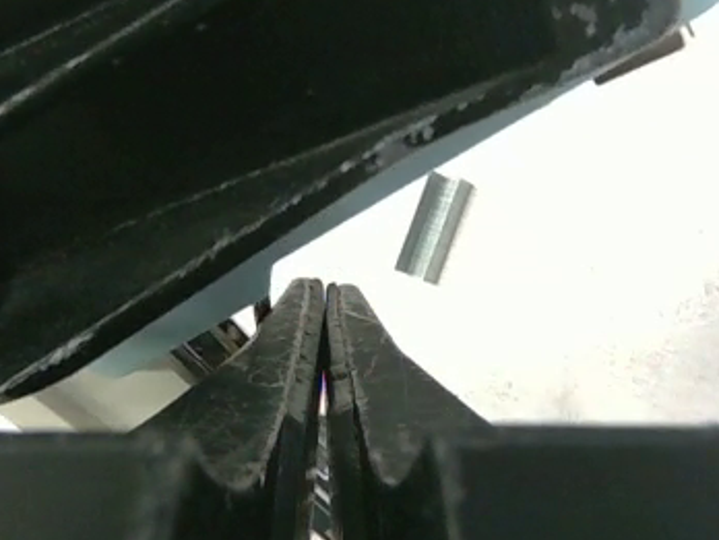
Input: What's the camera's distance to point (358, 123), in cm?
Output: about 8.0 cm
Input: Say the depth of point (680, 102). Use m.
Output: about 0.232 m
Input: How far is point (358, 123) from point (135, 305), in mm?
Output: about 30 mm
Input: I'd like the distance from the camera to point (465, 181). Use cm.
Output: about 27.0 cm
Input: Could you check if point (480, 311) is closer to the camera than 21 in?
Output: yes
